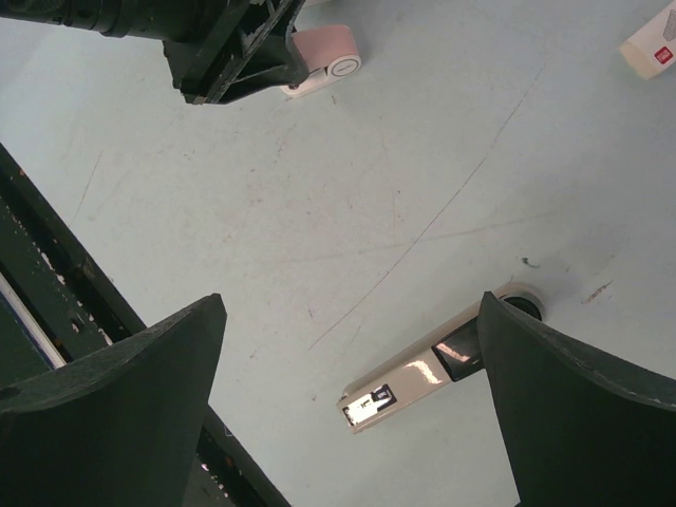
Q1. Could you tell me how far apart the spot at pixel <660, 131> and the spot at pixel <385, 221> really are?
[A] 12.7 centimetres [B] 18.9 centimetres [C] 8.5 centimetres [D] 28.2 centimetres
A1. B

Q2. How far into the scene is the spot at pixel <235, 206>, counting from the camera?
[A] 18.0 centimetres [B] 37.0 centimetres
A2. B

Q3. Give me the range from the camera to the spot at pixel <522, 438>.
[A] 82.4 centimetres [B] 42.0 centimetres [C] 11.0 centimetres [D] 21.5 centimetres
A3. C

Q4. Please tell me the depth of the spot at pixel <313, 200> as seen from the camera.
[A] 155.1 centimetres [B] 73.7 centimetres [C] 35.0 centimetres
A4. C

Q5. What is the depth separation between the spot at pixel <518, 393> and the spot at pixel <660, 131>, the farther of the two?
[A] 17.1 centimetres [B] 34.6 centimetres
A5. A

